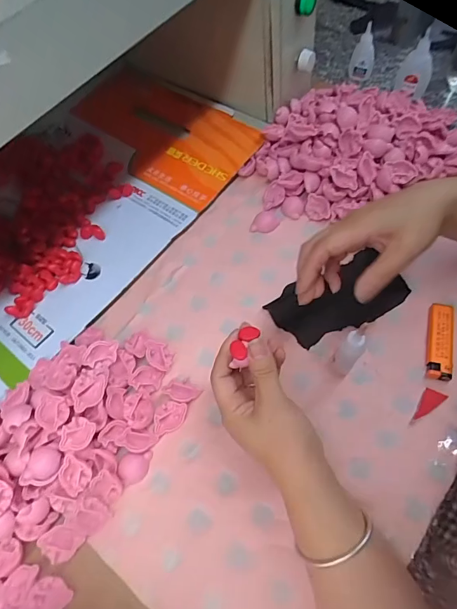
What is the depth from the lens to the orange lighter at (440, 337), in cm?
41.2
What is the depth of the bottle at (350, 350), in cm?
37.3
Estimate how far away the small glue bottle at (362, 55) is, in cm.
59.5
